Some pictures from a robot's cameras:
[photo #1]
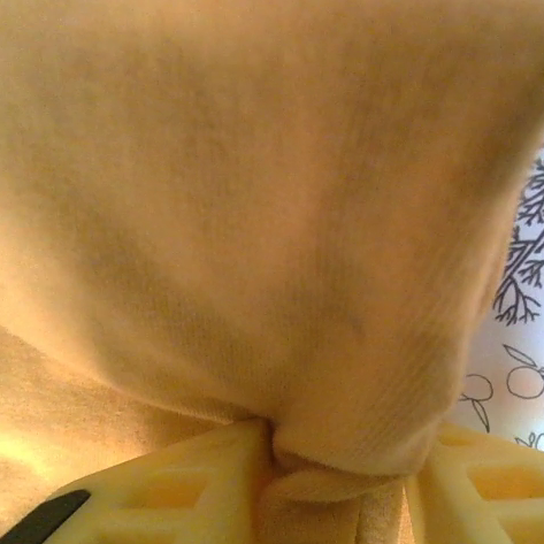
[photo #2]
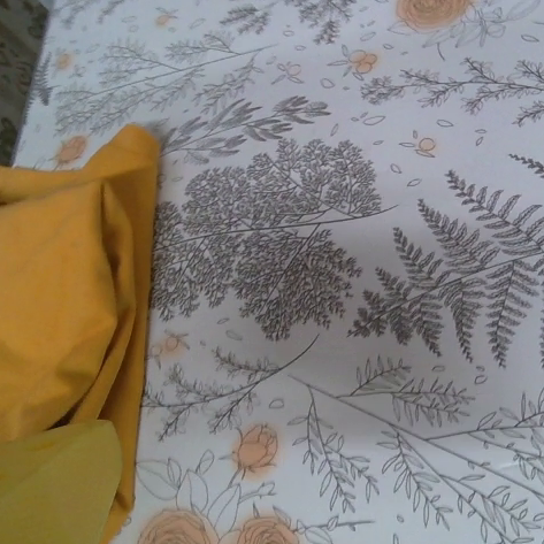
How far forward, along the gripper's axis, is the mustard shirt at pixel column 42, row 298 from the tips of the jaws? 101 mm.
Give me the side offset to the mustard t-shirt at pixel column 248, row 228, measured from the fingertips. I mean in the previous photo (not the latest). Left by 16 mm.
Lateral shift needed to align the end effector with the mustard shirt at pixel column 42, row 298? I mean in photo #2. Left by 130 mm.
